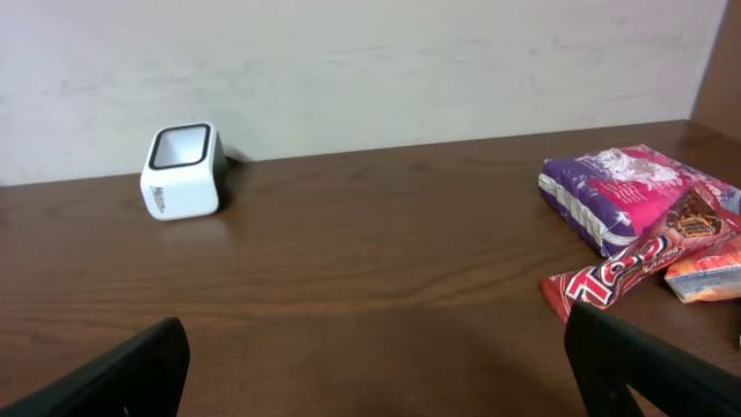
### On which side, left or right, of the fingers is the red-brown chocolate bar at 696,224?
A: left B: right
B: right

### What is the remaining forward travel for the fingers to reach the red-brown chocolate bar at 696,224?
A: 0.41 m B: 0.20 m C: 0.88 m D: 0.09 m
B: 0.20 m

